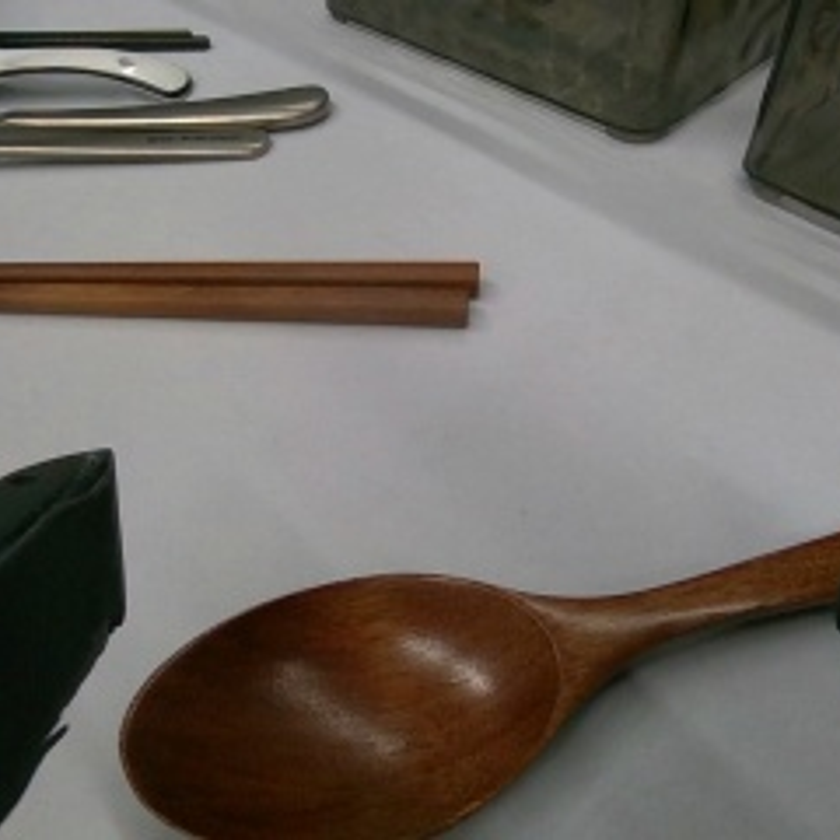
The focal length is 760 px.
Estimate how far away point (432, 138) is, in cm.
22.5
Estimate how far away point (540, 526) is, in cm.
14.1
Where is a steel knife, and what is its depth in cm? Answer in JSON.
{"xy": [295, 106], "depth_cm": 23.5}
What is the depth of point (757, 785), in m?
0.111
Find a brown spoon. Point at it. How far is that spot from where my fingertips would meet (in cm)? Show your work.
Where the fingertips would meet: at (461, 479), depth ≈ 11.2 cm
Brown spoon: at (348, 715), depth ≈ 11.3 cm
Ahead = object depth − fingertip depth = 11.3 − 11.2 = 0.1 cm
Right of the fingertips ≈ -1.7 cm
Down from the fingertips ≈ 3.5 cm
Total distance = √(ahead² + right² + down²) = √(0.1² + (-1.7)² + 3.5²) = 3.9 cm
